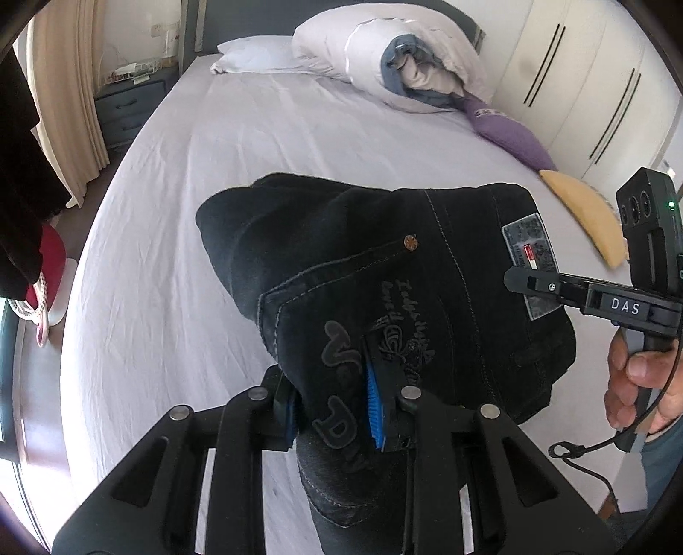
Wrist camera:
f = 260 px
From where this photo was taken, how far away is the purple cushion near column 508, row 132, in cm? 74.7 centimeters
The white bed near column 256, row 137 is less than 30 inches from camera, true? yes
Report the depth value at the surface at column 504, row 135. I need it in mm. 742 millimeters
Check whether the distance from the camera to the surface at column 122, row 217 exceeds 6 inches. yes
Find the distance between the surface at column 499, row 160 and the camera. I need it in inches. 29.2 inches
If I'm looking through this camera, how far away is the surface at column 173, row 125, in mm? 526 millimeters
